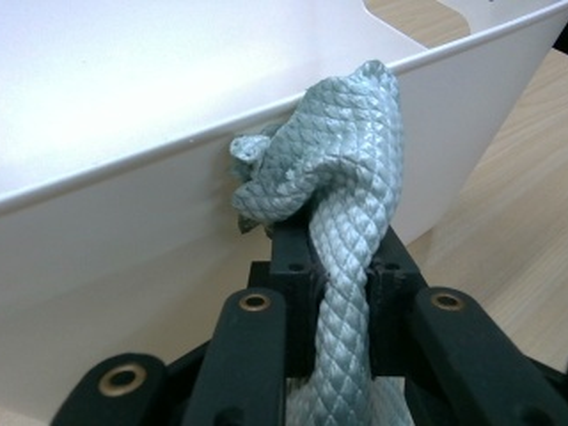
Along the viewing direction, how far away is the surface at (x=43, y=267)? About 9.6 cm
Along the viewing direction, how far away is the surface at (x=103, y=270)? About 10.8 cm
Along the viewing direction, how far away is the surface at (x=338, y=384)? About 7.4 cm
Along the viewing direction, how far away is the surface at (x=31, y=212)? About 8.4 cm
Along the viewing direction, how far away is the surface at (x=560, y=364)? About 19.2 cm
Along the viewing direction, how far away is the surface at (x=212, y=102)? About 28.8 cm
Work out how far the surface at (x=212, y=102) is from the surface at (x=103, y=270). About 20.5 cm
